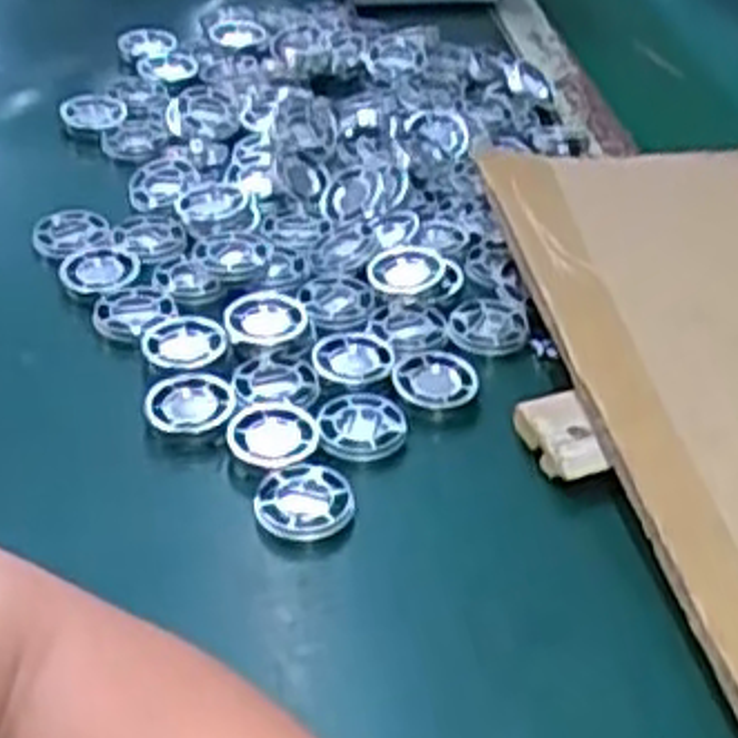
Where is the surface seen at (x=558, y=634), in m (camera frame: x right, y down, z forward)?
(0.071, 0.099, 0.465)

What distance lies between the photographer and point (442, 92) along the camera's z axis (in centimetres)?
81.6

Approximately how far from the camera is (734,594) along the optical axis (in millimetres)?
458

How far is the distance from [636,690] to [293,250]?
30.6cm

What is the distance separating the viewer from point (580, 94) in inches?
34.42

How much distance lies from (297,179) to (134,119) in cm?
13.6

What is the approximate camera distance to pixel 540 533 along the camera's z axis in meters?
0.506

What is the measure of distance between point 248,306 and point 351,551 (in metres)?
0.153

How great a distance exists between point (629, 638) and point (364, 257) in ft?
0.862

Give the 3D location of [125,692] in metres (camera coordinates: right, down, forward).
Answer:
(-0.064, 0.085, 0.328)

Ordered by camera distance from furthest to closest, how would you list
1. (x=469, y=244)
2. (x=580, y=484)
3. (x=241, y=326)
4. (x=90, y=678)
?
1. (x=469, y=244)
2. (x=241, y=326)
3. (x=580, y=484)
4. (x=90, y=678)

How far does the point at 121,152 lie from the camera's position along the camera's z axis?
0.740 meters

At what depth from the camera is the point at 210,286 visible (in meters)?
0.623

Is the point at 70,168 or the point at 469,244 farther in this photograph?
the point at 70,168

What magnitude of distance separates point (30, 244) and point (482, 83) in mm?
327

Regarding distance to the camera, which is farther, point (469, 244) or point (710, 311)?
point (469, 244)

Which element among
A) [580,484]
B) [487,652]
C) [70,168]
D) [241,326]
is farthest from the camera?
[70,168]

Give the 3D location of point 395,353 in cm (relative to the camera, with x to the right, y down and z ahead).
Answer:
(1.3, -0.7, 58.8)

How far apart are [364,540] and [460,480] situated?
0.053 metres

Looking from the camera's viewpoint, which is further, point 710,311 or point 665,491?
point 710,311

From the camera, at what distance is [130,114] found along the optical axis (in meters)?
0.780

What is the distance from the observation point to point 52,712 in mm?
318

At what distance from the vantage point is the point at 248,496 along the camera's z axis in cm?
52.3
